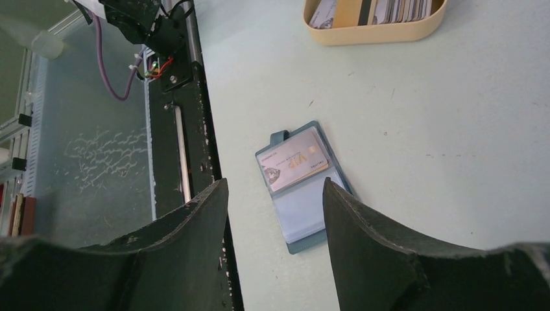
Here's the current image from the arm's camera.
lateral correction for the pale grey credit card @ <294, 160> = right
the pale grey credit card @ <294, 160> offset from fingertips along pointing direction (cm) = 15.7
